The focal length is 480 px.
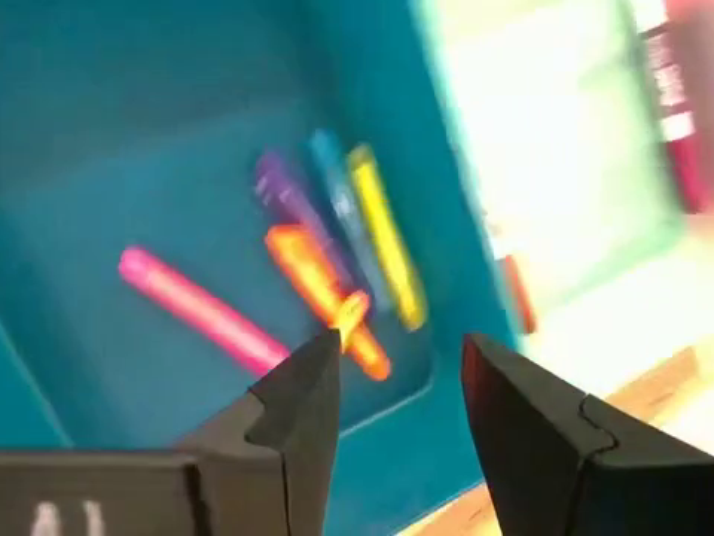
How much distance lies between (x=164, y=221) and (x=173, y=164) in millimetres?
23

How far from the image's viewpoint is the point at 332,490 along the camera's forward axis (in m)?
0.206

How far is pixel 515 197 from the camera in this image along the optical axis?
0.249 metres

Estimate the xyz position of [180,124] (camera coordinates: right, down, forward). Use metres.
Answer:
(-0.072, -0.058, 0.197)

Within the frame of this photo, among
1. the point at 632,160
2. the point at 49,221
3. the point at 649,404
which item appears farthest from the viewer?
the point at 649,404

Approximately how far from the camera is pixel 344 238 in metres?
0.217

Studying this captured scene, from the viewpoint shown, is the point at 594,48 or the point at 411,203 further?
the point at 594,48

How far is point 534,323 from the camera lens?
0.262 metres

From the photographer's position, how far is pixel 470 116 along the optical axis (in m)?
0.235

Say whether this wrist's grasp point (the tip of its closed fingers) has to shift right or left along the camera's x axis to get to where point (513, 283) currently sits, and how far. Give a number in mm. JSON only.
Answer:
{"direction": "right", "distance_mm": 71}

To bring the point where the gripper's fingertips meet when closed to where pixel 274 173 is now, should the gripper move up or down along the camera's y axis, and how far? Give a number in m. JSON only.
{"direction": "up", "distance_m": 0.060}

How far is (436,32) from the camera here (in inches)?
8.78

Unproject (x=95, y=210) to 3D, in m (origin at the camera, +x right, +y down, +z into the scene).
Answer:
(-0.103, -0.023, 0.192)

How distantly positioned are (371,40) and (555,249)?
15.1 centimetres

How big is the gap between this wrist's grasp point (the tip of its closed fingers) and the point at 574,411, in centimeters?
4.5

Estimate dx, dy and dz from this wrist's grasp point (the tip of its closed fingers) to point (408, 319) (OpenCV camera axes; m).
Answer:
(0.012, 0.005, 0.121)

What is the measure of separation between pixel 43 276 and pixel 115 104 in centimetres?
7.3

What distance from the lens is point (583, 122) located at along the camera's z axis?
0.256 meters

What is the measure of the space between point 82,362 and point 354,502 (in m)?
0.126

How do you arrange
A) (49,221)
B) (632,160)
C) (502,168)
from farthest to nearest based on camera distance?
(632,160) > (502,168) > (49,221)

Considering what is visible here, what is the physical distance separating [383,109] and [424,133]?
0.089 ft

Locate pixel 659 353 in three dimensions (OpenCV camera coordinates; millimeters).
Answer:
(191, 54, 297)

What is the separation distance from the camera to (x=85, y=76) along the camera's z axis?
185mm

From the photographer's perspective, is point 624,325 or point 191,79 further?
point 624,325

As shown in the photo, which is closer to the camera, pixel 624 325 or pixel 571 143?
pixel 571 143

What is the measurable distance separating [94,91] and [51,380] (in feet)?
0.380

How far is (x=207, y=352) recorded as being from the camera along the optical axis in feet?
0.700
